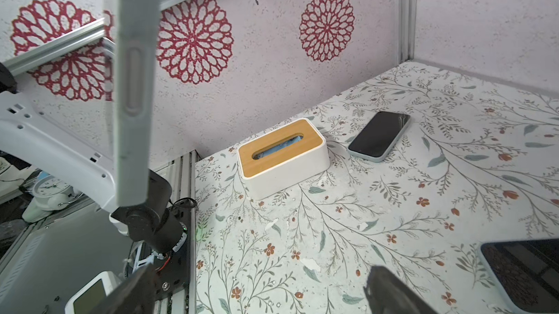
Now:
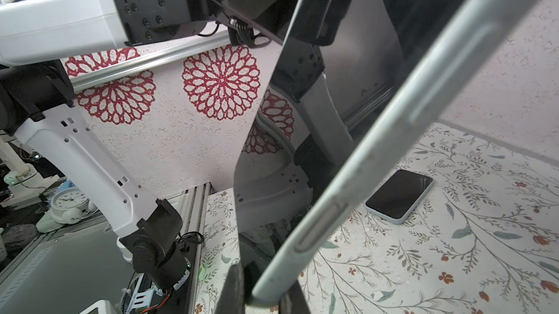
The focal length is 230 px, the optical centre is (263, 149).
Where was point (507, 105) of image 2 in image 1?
[479, 35]
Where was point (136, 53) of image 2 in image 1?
[91, 18]
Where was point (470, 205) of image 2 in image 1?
[444, 135]
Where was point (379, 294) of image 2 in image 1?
[364, 225]
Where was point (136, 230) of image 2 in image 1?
[125, 200]
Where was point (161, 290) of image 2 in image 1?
[161, 254]
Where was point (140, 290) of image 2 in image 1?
[140, 258]
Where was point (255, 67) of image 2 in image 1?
[225, 21]
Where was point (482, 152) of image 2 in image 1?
[456, 85]
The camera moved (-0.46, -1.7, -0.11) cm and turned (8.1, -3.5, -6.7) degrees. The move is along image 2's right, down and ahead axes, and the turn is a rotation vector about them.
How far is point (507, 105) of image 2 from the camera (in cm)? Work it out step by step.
In image 1: (479, 35)
Lens distortion: small, but non-square pixels can throw off triangulation
Depth by eye ≈ 53.2 cm
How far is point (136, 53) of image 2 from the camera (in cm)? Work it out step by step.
In image 1: (91, 18)
Lens distortion: small, but non-square pixels can throw off triangulation
Depth by eye ≈ 57.6 cm
